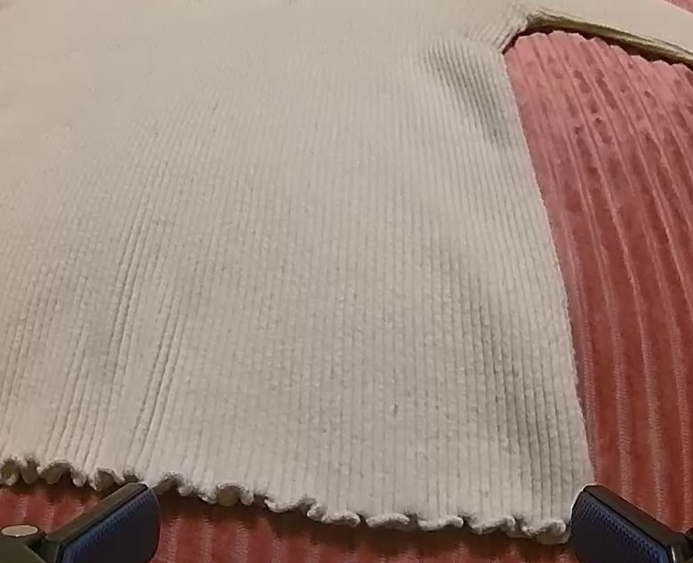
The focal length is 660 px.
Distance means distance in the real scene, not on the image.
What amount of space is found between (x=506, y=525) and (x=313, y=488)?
65 mm

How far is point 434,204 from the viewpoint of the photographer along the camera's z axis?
277 millimetres

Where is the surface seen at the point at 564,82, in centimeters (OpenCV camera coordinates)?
(12.0, -11.2, 34.3)

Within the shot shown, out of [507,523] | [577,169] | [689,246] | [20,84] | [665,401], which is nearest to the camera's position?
[507,523]

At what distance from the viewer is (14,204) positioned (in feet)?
0.952

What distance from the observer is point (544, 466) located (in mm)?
206

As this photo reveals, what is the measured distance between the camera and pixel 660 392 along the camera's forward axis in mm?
226

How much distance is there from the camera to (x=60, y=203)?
11.39 inches

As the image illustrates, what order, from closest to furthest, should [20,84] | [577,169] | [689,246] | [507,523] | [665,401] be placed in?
1. [507,523]
2. [665,401]
3. [689,246]
4. [577,169]
5. [20,84]

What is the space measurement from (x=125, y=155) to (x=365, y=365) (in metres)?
0.165

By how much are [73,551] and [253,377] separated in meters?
0.146

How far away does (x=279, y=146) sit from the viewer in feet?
1.015

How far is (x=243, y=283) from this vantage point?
0.261 metres

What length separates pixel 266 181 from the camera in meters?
0.294

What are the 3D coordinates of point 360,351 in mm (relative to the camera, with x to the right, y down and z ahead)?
(5, 25, 238)

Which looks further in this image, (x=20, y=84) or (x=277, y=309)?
(x=20, y=84)

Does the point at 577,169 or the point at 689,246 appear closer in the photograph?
the point at 689,246

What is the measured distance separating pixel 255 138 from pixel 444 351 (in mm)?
147

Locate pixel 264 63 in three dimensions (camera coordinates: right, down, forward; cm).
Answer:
(-4.7, -12.4, 36.1)

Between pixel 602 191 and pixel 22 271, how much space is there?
260 mm

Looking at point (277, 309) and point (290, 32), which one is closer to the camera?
point (277, 309)

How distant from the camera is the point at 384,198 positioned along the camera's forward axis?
28.1cm

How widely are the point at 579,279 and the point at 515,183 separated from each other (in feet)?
0.180
